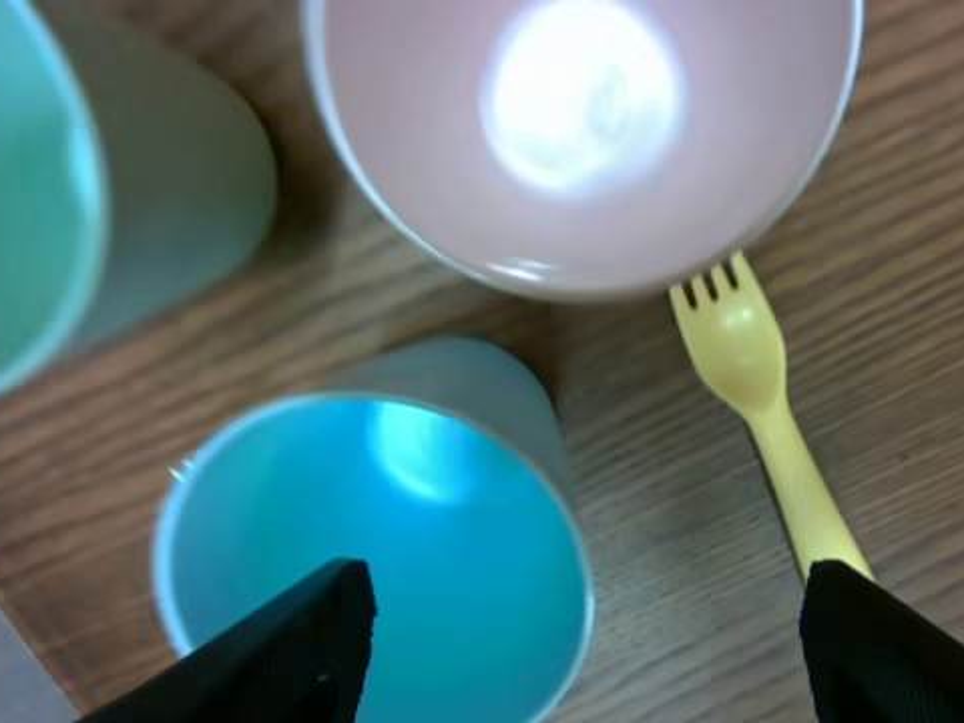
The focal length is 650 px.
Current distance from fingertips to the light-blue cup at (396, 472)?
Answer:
Approximately 0.115 metres.
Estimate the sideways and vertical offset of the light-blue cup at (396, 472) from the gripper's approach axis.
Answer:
Left: 0.055 metres and down: 0.041 metres.
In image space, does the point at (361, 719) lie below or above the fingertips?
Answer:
Below.
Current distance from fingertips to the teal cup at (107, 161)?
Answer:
Approximately 0.095 metres.
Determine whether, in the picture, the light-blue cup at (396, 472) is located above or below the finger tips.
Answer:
Above.
